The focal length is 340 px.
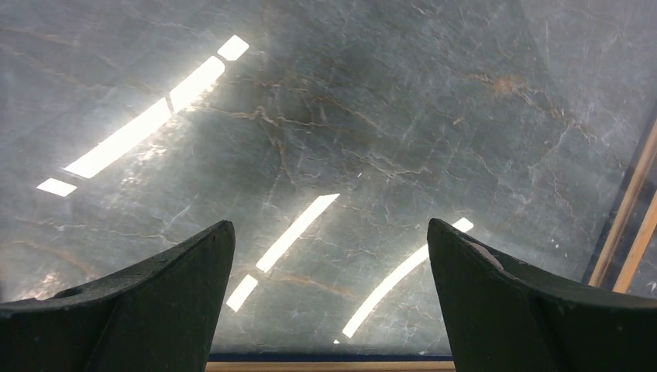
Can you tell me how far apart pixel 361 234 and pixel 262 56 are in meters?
0.120

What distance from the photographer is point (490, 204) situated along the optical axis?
23.1cm

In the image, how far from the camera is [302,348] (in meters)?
0.229

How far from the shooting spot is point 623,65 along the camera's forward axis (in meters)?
0.224

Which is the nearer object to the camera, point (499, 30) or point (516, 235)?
point (499, 30)

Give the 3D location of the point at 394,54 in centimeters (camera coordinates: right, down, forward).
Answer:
(3.4, -7.5, 18.9)

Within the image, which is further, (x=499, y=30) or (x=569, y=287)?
(x=499, y=30)

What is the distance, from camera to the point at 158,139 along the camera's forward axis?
17.5 centimetres

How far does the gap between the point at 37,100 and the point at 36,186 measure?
1.70 inches

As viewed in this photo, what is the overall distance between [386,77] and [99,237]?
7.17 inches

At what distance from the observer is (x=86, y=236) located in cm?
18.0

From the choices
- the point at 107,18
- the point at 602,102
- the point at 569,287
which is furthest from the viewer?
the point at 602,102

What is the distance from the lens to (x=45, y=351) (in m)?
0.053

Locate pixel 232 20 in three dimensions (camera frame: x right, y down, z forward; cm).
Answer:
(-5.1, -8.4, 16.7)

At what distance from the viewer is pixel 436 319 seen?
0.248m

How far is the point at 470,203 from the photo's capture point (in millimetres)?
227

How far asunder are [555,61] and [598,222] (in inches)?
5.22

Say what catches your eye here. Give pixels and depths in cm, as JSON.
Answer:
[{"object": "frame rail", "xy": [624, 209], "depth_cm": 25.9}]
